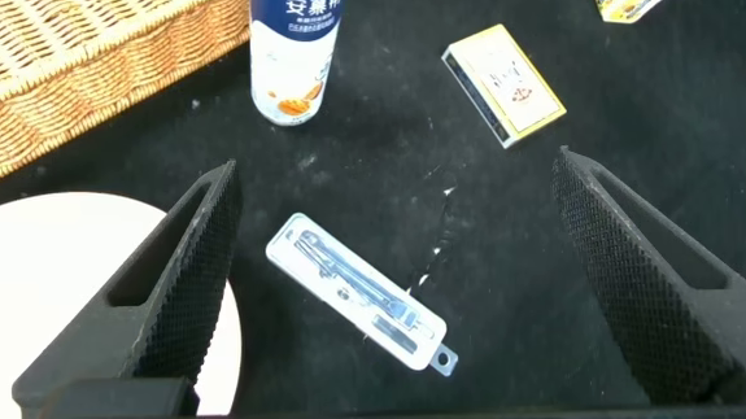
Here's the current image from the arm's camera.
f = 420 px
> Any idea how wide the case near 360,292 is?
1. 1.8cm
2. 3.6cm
2
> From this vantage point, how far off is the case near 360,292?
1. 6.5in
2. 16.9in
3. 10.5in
3
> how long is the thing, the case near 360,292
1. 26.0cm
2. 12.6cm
2
